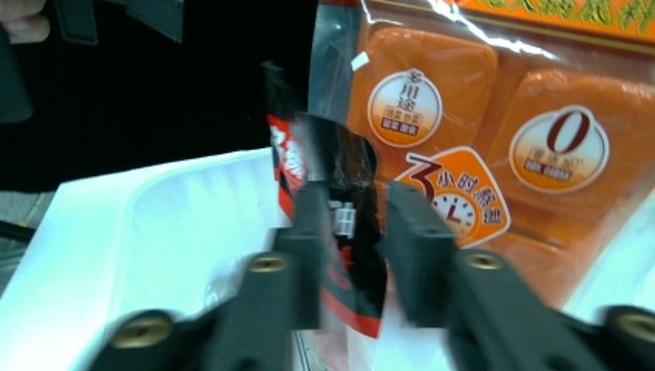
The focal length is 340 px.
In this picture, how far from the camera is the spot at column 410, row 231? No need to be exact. 9 centimetres
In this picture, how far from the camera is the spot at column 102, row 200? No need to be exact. 31 centimetres
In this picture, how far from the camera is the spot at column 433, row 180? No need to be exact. 17 centimetres
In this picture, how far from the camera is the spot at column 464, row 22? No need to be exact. 14 centimetres
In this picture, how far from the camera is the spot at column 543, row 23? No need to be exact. 13 centimetres
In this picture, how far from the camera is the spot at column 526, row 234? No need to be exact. 16 centimetres
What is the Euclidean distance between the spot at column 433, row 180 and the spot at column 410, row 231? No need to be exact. 9 centimetres
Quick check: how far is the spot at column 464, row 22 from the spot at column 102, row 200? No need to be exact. 33 centimetres
